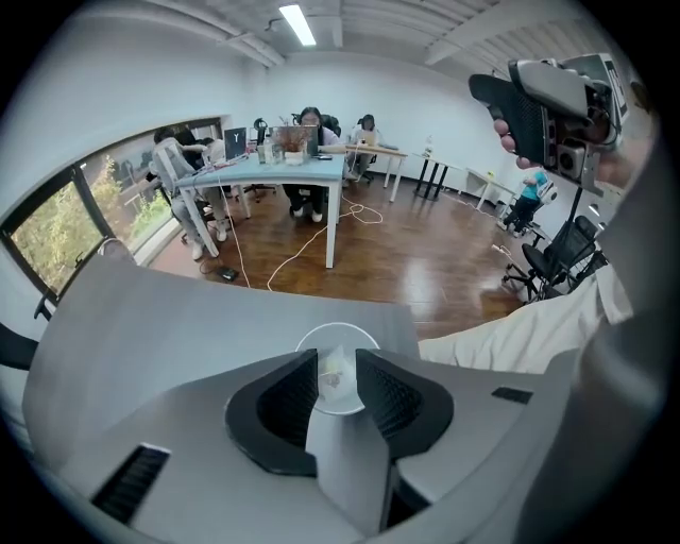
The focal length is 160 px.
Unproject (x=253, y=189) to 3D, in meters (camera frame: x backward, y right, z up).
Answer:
(-2.189, -1.314, 1.279)

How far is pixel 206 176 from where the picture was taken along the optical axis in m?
0.76

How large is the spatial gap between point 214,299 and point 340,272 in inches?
42.50

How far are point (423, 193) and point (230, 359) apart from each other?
3.66 metres

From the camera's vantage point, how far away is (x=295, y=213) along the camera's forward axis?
174.3 centimetres

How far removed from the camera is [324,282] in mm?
1211

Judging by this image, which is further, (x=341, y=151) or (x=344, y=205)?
(x=344, y=205)

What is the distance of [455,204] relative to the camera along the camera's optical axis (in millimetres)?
2812

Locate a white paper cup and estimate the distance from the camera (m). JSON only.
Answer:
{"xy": [338, 330], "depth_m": 0.153}

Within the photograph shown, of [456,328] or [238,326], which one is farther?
[456,328]

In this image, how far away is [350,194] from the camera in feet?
7.76

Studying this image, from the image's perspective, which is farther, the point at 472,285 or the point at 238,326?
the point at 472,285

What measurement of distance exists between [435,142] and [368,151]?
2.20 meters

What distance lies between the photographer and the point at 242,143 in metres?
1.00

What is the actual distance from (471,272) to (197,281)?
2.09 metres

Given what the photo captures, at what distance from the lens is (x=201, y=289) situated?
250mm

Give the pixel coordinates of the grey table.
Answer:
[160,320]

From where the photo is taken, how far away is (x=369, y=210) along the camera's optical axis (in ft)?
6.74

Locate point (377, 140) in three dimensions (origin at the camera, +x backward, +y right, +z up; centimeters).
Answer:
(-212.0, 64.5, 209.8)
